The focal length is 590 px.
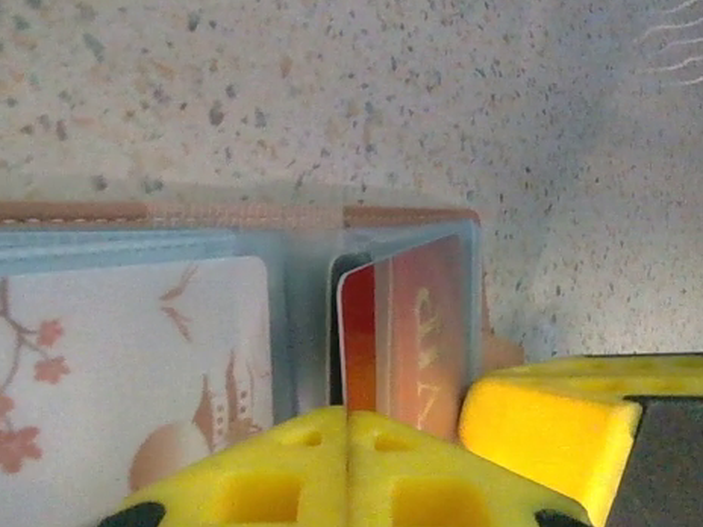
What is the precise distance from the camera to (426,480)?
0.234ft

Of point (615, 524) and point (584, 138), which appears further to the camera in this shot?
point (584, 138)

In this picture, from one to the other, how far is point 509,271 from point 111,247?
130 mm

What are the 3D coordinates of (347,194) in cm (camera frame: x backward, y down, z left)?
(-12.9, -1.5, 0.1)

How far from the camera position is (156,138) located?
95mm

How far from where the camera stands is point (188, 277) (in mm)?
83

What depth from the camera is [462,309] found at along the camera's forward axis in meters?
0.134

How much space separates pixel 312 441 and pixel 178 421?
18 millimetres

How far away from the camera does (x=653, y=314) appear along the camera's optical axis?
28.1 cm

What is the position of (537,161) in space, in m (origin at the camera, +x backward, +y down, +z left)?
(-0.198, -0.034, -0.062)

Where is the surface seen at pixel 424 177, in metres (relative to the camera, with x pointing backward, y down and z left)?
(-0.150, -0.022, -0.019)

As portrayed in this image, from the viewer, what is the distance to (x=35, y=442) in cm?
6.7

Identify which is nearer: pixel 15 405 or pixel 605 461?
pixel 15 405

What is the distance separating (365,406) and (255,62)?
0.066 metres

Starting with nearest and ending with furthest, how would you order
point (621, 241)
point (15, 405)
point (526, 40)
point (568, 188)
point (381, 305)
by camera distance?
point (15, 405) → point (381, 305) → point (526, 40) → point (568, 188) → point (621, 241)

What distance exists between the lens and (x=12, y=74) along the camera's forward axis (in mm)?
79

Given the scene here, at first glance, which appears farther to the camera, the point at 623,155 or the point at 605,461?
the point at 623,155

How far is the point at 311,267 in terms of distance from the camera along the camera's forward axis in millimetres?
105

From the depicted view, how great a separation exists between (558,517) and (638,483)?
5.8 centimetres

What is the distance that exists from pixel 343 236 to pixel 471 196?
2.14 inches

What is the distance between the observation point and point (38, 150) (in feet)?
0.268

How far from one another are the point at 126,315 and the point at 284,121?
2.20 inches

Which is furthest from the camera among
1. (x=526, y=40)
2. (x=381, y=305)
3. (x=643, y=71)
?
(x=643, y=71)
